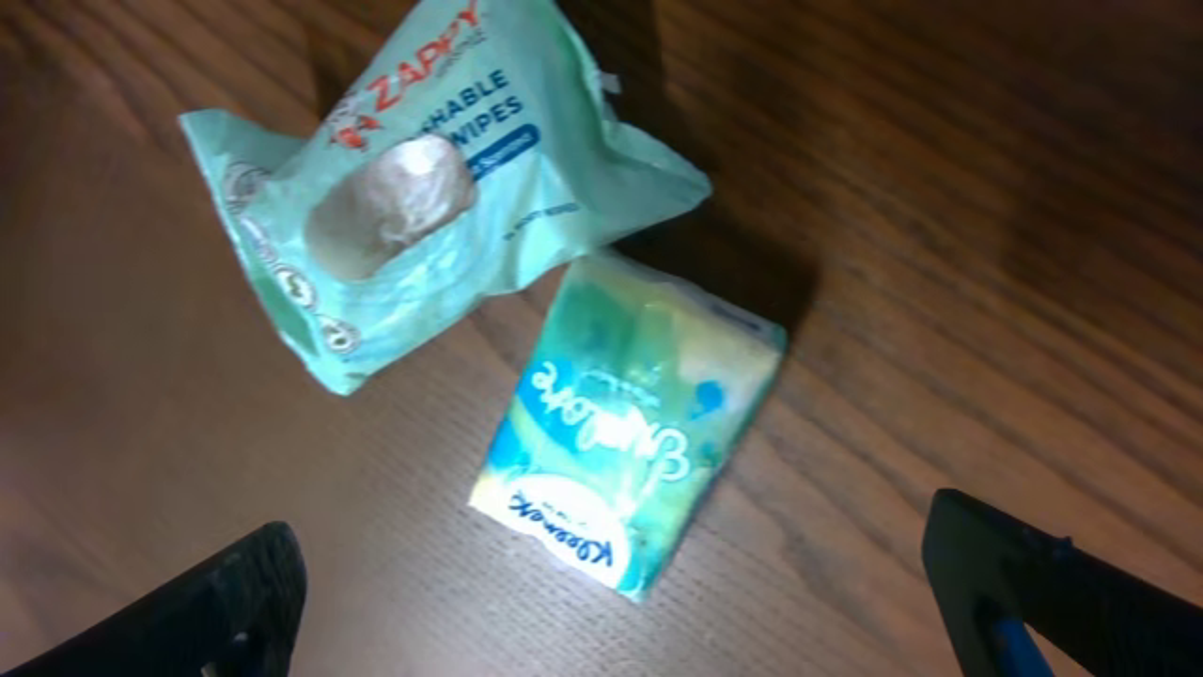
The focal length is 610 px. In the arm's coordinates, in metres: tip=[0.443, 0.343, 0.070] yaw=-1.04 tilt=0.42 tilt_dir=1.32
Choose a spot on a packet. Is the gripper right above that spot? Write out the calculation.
Packet: at (649, 373)
Spot straight below the gripper: (656, 463)
Gap right in the picture: about -0.002 m
Gap up in the picture: about 0.021 m
Picture right, in the arm's axes = (cos(yaw), sin(yaw)) = (cos(-1.04), sin(-1.04)) = (0.506, -0.862)
Picture up, in the arm's axes = (-sin(yaw), cos(yaw)) = (0.862, 0.506)
Move = gap right * picture right + gap up * picture up = -0.002 * (0.506, -0.862) + 0.021 * (0.862, 0.506) = (0.017, 0.012) m
New position = tip + move = (0.443, 0.343) + (0.017, 0.012) = (0.460, 0.355) m
Length of the move = sqrt(0.017^2 + 0.012^2) = 0.021 m
Lined up (within 0.02 m)? 0.021 >= 0.02, so no
